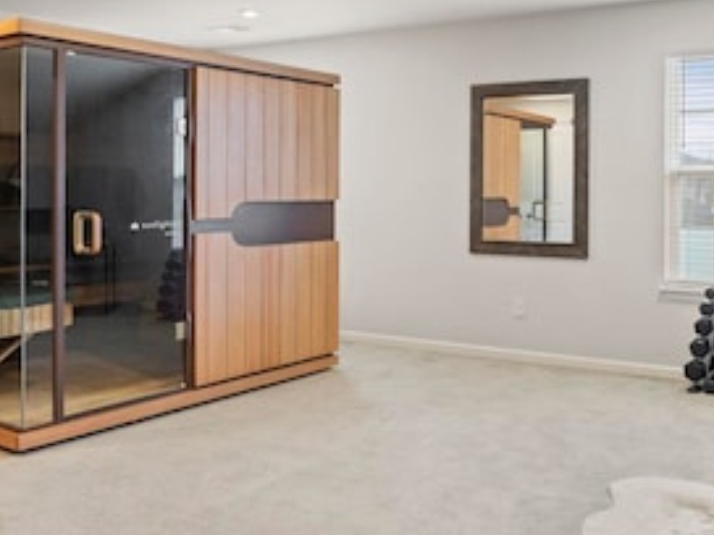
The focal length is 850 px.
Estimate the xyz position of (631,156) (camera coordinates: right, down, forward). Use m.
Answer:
(1.84, -0.75, 5.49)

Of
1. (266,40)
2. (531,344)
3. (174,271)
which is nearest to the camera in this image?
(174,271)

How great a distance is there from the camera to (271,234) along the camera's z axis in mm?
5471

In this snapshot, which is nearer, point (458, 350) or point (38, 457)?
point (38, 457)

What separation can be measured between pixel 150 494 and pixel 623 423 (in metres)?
2.33

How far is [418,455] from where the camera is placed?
159 inches

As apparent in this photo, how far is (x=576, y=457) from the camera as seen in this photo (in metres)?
3.89

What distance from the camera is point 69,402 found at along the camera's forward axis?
15.2ft

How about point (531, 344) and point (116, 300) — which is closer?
point (116, 300)

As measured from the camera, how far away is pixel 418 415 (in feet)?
15.5

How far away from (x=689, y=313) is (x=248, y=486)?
309 cm

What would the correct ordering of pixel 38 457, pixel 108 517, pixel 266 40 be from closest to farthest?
pixel 108 517
pixel 38 457
pixel 266 40

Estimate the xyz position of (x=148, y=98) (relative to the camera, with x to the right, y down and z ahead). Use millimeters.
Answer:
(-1111, -933, 4795)

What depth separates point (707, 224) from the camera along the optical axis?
5.26 m

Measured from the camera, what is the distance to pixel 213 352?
5159 mm

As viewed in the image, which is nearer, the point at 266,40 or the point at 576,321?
the point at 576,321

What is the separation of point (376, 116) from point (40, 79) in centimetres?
300

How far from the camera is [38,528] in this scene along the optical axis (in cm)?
335

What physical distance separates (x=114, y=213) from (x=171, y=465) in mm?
1420

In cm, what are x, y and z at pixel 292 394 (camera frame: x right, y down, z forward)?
(-36, 74, 529)

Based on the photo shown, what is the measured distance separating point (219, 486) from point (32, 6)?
13.3ft

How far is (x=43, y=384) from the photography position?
175 inches

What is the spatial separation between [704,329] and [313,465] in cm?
256
